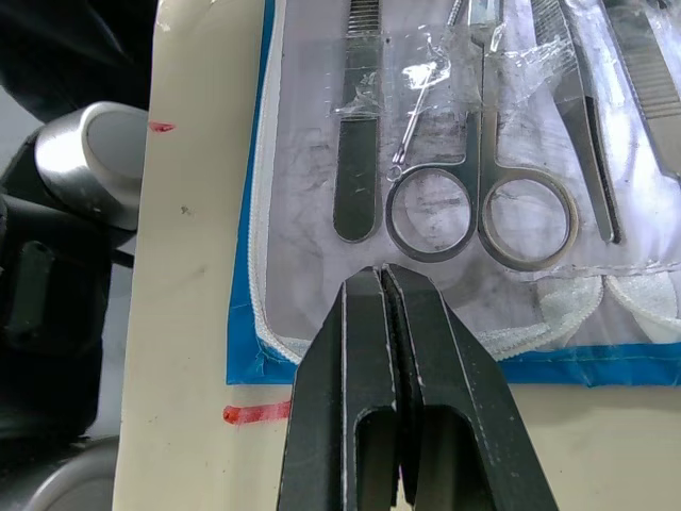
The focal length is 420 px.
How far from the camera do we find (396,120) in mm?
118

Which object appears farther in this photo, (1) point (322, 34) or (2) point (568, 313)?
(1) point (322, 34)

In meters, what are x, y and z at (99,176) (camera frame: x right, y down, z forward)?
(-0.153, -0.049, 0.269)

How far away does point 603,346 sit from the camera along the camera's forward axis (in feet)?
0.301

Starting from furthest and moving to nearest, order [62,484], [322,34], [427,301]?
1. [62,484]
2. [322,34]
3. [427,301]

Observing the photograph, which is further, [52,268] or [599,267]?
[52,268]

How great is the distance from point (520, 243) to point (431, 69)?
2.30 inches

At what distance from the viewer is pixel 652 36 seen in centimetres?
11.1

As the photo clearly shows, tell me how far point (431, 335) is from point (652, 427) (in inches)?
2.24

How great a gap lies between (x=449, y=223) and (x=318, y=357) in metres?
0.053

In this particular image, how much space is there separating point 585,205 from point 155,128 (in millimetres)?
127

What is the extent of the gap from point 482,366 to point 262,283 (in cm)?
5.9

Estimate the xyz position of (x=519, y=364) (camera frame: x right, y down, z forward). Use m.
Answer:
(0.041, 0.025, 0.093)

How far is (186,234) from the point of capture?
0.384 feet

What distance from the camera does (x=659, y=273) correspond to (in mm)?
94

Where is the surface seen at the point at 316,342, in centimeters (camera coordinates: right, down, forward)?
(-0.4, 1.6, 7.6)

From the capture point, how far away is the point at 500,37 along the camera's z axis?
120 millimetres

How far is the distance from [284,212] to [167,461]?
0.066m

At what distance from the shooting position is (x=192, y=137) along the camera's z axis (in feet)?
0.424

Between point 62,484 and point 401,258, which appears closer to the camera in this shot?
point 401,258

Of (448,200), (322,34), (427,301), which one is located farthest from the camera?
(322,34)

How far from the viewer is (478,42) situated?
0.121 m

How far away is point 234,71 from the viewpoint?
0.445ft
